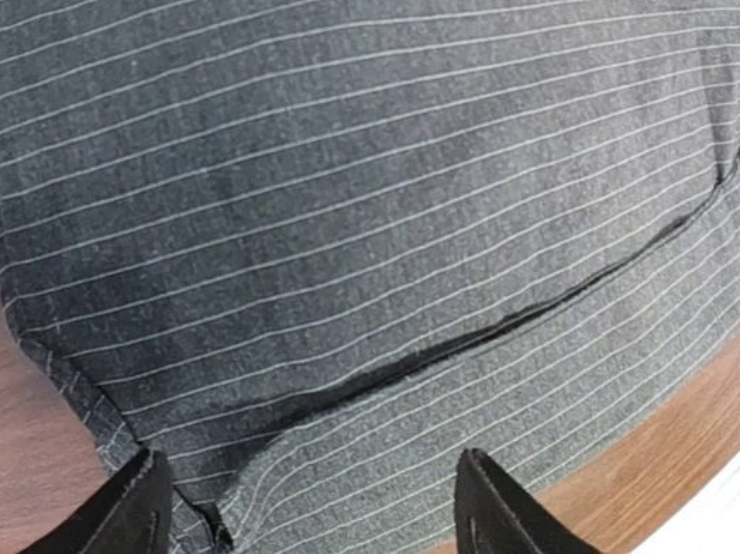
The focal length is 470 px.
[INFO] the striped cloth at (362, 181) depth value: 16.2 cm
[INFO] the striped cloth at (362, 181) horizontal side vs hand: Right
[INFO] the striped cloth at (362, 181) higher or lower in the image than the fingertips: Higher
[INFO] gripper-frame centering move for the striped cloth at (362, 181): 1.7 cm to the right; 3.5 cm up
